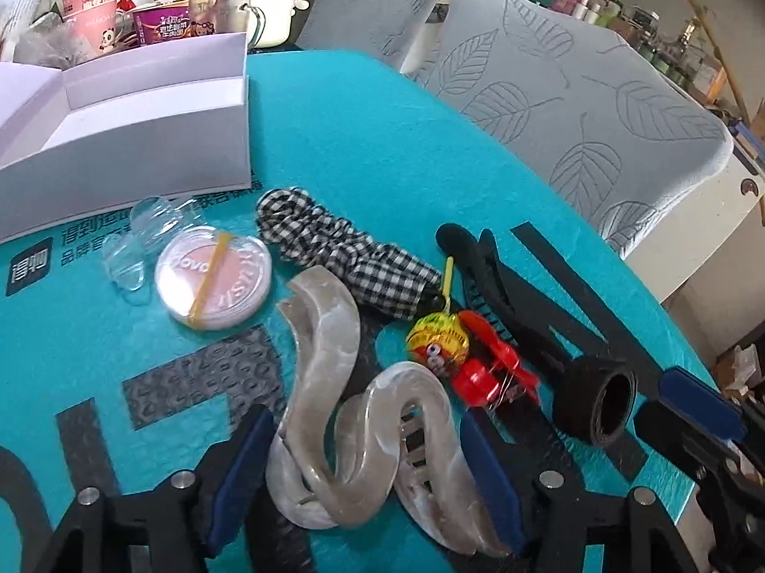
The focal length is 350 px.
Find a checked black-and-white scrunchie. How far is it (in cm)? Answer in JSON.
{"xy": [381, 275], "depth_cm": 14.9}
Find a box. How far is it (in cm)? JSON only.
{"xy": [140, 99], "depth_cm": 24.7}
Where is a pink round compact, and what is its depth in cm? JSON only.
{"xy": [241, 285], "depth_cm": 14.3}
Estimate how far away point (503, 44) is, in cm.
33.6
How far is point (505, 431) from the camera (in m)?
0.142
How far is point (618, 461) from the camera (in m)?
0.137
